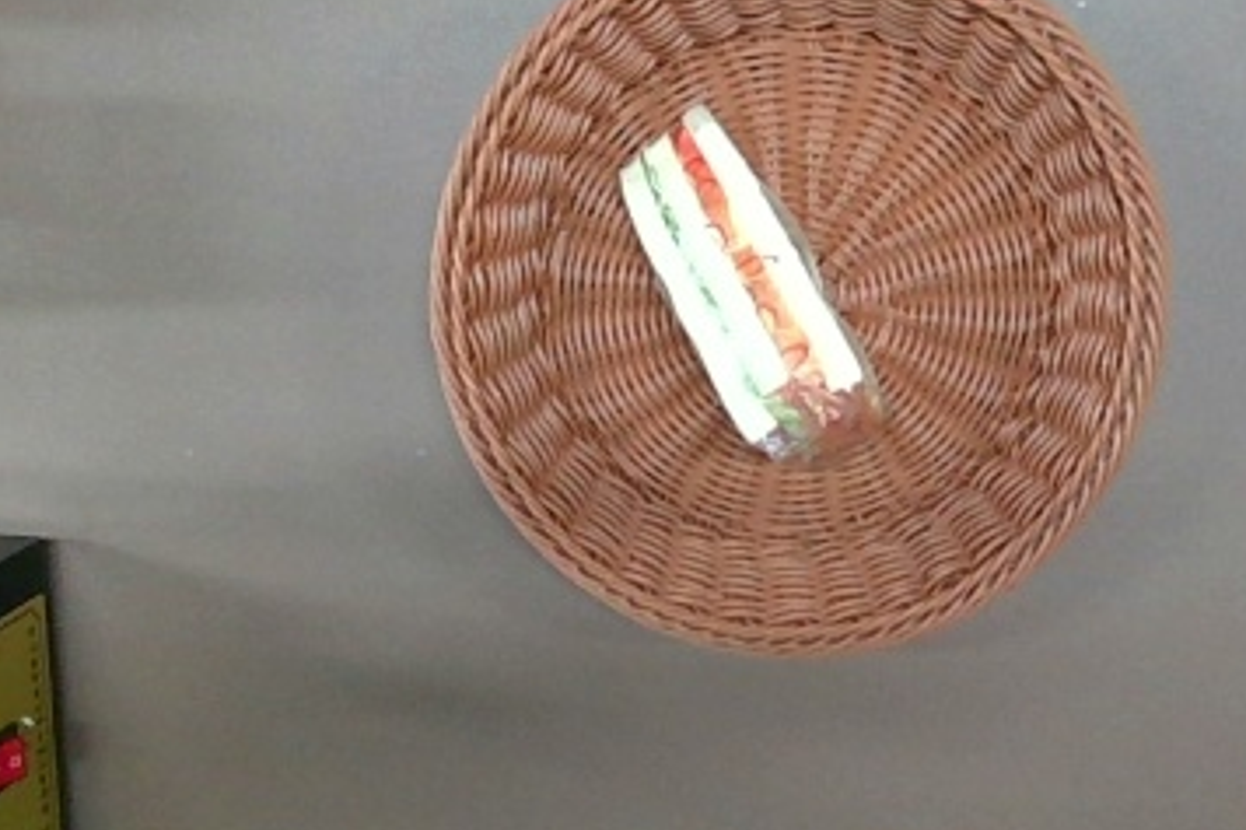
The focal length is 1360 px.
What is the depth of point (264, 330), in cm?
59.5
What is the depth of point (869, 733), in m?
0.649
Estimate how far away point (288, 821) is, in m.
0.655
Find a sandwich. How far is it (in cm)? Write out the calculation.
Position in the image: (747, 285)
Edges: (675, 319), (802, 251)
Size in the image = √((802 − 675)² + (319 − 251)²) = 144 px
Actual size ≈ 5.4 cm
Distance = focal length × actual size ÷ size in the image = 1360 × 5.4 ÷ 144 = 51.0 cm
